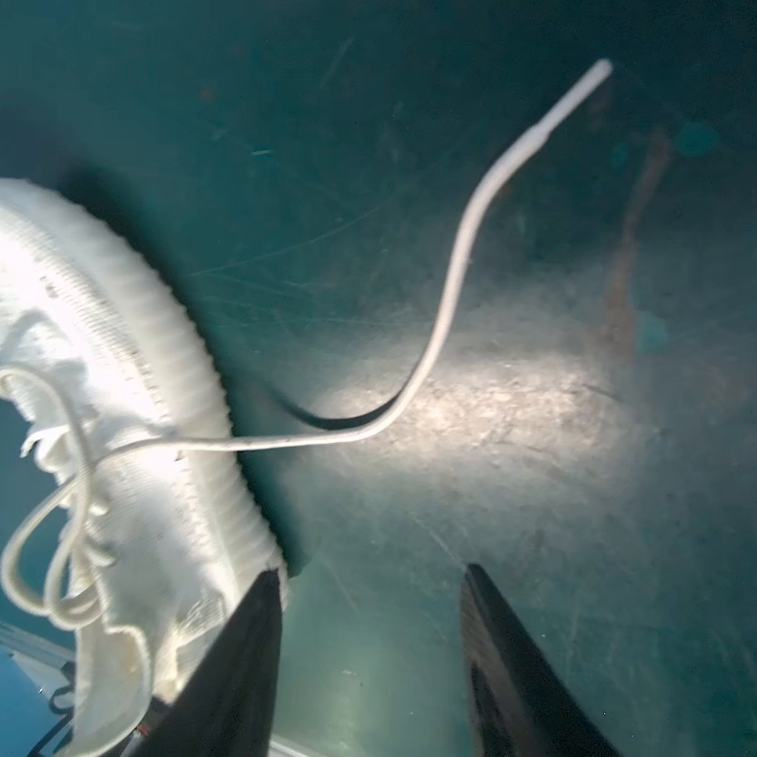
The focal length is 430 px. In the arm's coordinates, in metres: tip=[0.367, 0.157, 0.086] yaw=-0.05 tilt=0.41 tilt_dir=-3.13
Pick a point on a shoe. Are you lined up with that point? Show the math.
Shoe: at (104, 371)
Spot straight below the gripper: (440, 402)
Offset right in the image ≈ -0.128 m
Offset up in the image ≈ 0.001 m
Image right, in the arm's axes = (cos(yaw), sin(yaw)) = (cos(-0.05), sin(-0.05)) = (0.999, -0.050)
Image up, in the arm's axes = (-sin(yaw), cos(yaw)) = (0.050, 0.999)
Move = offset right × image right + offset up × image up = -0.128 × (0.999, -0.050) + 0.001 × (0.050, 0.999) = (-0.128, 0.007) m
Goal = tip + move = (0.367, 0.157) + (-0.128, 0.007) = (0.239, 0.164) m
Length of the move = √((-0.128)² + 0.007²) = 0.128 m
Lined up (within 0.02 m)? 0.128 ≥ 0.02, so no
